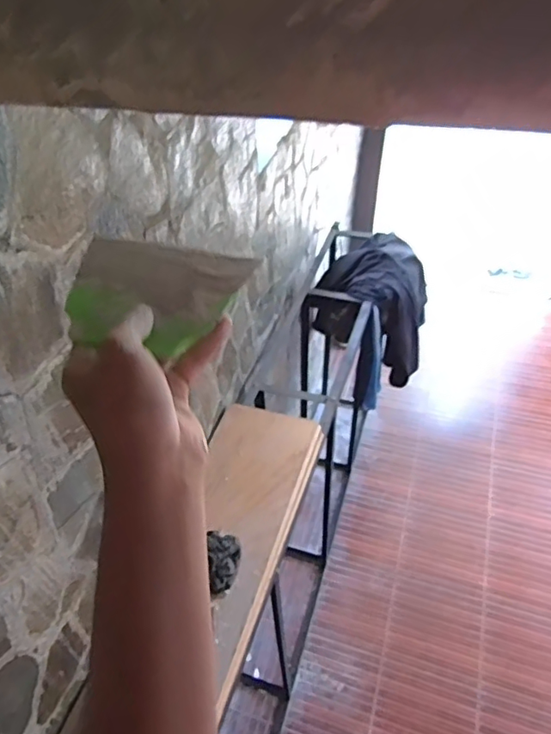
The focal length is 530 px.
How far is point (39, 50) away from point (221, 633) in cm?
119.9

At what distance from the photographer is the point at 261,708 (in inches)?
84.80

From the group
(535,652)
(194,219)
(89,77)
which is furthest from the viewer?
(535,652)

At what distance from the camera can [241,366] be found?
185.6 cm

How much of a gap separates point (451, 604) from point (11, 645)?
86.61 inches

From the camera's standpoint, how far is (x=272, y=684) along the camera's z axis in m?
2.204

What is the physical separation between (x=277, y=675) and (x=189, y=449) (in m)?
2.386

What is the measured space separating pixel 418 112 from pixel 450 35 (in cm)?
3.5

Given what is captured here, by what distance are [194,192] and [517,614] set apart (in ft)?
7.878

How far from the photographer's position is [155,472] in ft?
0.855

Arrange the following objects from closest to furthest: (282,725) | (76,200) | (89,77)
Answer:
(89,77) → (76,200) → (282,725)

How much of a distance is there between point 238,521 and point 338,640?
52.31 inches

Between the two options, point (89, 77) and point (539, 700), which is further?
point (539, 700)

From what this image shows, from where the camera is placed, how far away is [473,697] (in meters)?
2.241

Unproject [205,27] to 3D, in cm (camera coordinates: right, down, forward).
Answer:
(-3.9, -17.8, 29.0)

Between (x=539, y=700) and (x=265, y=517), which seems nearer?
(x=265, y=517)

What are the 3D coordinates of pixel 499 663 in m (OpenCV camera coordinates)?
(0.974, 1.310, 2.343)

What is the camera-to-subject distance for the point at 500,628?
2444mm

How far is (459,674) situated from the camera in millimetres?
2305

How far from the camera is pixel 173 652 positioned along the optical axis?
0.251 metres

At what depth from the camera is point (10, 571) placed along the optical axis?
806 millimetres

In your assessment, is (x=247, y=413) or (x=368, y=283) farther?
(x=368, y=283)

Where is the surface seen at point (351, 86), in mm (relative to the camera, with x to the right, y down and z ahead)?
(38, -145, 291)
